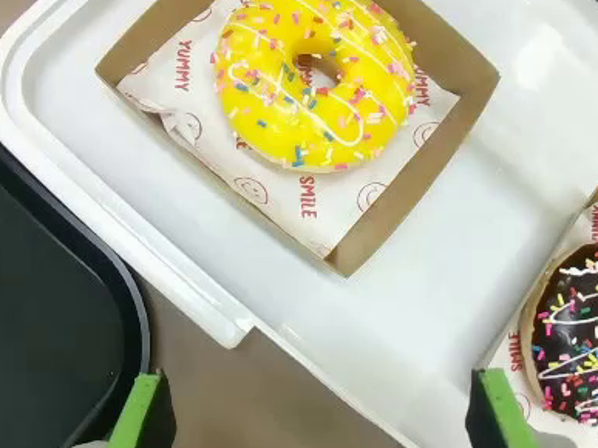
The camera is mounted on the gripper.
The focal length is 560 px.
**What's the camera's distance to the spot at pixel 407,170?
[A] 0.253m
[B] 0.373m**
[A] 0.253m

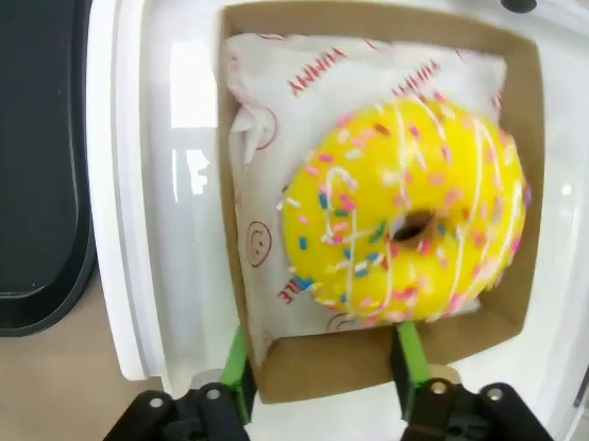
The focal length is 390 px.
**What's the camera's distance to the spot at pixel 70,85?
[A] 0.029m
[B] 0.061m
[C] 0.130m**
[C] 0.130m

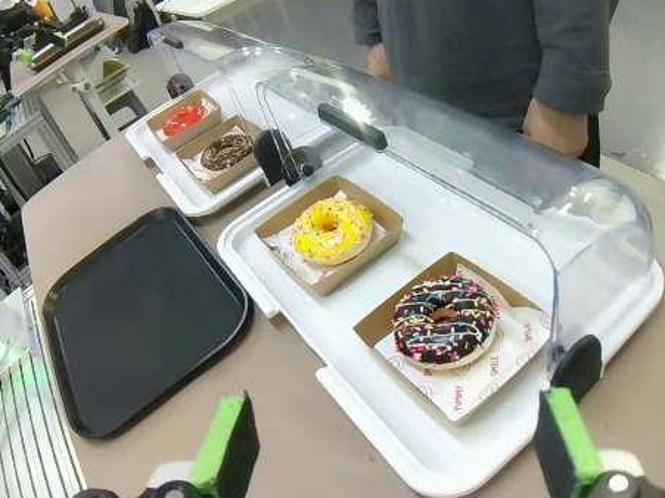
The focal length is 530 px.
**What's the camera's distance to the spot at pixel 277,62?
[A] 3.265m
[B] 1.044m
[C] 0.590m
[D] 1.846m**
[C] 0.590m

